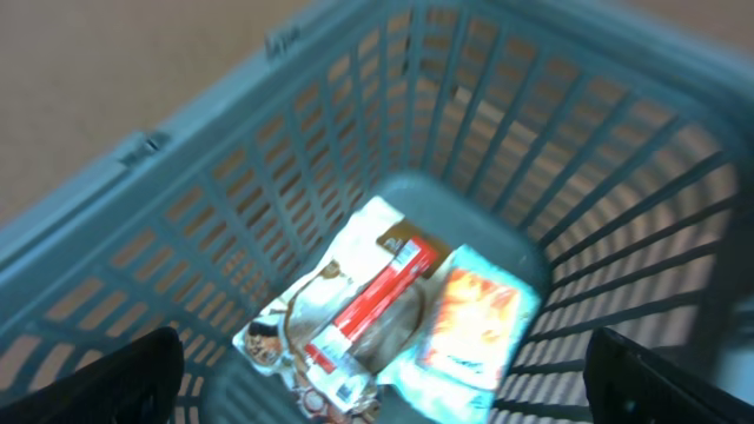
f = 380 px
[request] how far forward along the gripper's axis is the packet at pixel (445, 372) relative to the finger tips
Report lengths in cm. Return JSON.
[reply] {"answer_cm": 11.8}
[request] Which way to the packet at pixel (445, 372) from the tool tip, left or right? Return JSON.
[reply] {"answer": "right"}
